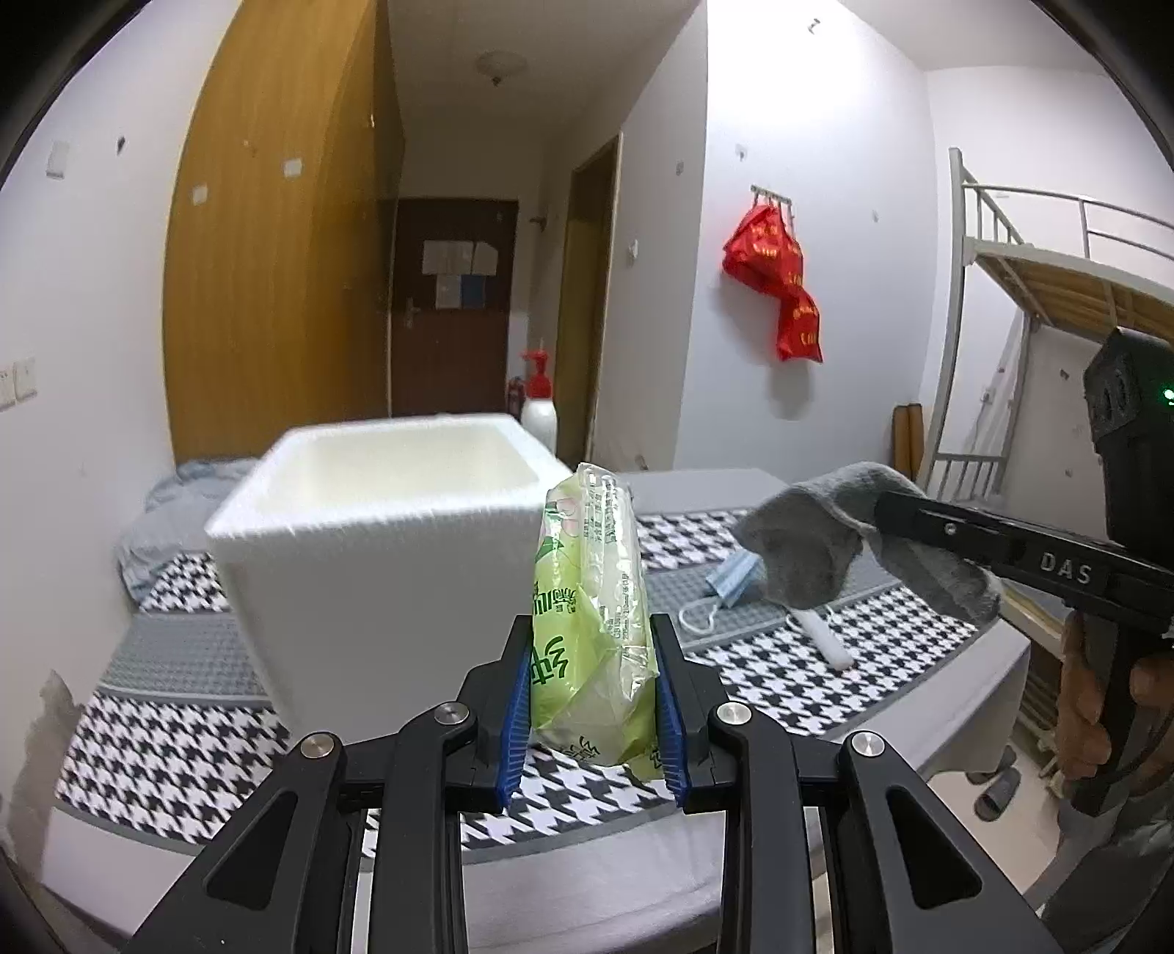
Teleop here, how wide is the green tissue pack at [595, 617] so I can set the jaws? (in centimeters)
2.8 centimeters.

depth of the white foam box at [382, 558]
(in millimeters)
169 millimeters.

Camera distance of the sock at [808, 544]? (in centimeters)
19.2 centimeters.

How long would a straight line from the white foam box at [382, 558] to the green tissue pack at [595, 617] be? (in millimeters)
108 millimeters.

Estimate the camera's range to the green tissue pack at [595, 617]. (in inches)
4.0 inches.

